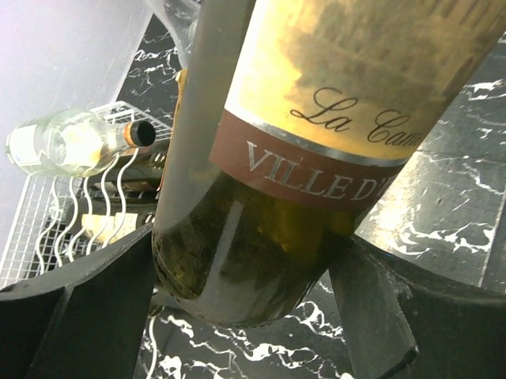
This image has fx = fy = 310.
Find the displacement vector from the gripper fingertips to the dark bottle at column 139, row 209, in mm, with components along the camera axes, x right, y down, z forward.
(-147, 6, 277)
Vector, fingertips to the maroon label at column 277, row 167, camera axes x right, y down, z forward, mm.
(9, -24, -74)
